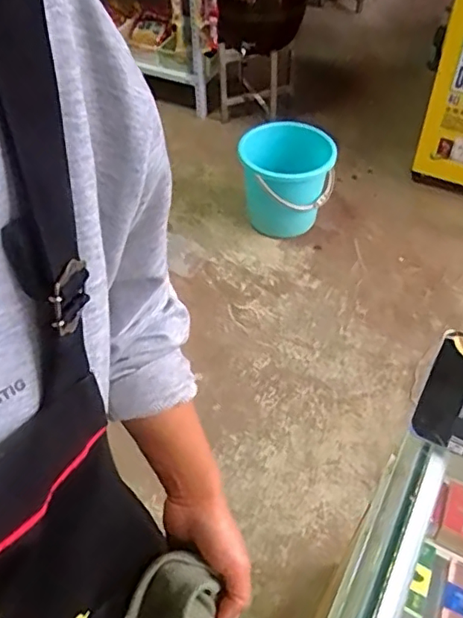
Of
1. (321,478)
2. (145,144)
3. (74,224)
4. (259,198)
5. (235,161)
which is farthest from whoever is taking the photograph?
(235,161)

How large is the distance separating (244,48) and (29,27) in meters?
1.96

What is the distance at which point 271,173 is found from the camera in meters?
1.80

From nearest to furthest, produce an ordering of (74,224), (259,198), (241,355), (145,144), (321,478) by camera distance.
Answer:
(74,224)
(145,144)
(321,478)
(241,355)
(259,198)

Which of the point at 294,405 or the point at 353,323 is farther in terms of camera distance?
the point at 353,323

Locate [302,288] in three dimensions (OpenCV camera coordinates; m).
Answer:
(0.230, -0.068, 1.828)

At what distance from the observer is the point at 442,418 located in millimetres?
548

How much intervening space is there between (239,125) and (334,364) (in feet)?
3.92

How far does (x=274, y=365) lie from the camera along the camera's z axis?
64.88 inches

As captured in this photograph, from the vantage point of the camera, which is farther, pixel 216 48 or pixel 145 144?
pixel 216 48

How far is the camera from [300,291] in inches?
71.74

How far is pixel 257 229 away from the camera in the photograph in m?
2.00

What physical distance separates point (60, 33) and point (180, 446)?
1.091 ft

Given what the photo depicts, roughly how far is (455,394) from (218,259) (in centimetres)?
139.1

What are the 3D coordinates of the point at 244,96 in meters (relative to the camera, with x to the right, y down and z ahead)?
(0.056, -0.878, 2.334)

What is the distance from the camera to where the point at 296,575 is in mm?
1299

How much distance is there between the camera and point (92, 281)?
268 millimetres

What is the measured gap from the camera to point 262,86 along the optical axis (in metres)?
2.25

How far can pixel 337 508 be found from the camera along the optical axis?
137.7cm

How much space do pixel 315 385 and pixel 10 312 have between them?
142.5 centimetres

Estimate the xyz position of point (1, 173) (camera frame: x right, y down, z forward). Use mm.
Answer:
(-88, -52, 217)

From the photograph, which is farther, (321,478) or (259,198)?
(259,198)

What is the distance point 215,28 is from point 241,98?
43.5 centimetres
